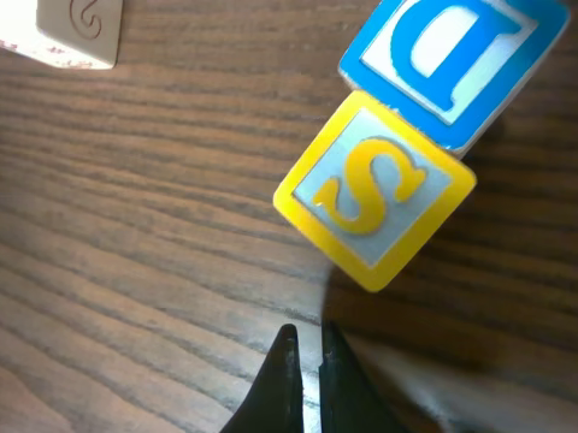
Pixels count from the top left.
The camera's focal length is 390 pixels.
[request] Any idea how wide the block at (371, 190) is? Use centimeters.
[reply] 3.0
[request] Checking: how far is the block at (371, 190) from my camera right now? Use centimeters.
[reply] 7.6
